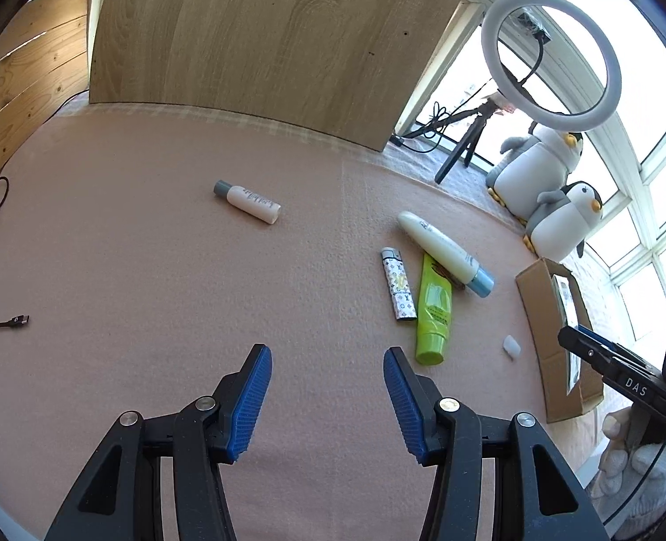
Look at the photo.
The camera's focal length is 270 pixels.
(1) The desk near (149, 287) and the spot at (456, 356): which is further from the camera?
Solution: My answer is the spot at (456, 356).
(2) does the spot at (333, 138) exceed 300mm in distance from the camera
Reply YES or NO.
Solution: YES
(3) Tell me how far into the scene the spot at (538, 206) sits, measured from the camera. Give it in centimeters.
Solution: The spot at (538, 206) sits about 47.0cm away.
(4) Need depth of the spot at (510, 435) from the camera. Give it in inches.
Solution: Looks like 2.4in.
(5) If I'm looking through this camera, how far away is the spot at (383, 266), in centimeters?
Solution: Approximately 28.7cm.
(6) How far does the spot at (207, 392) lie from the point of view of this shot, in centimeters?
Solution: Roughly 16.6cm from the viewpoint.
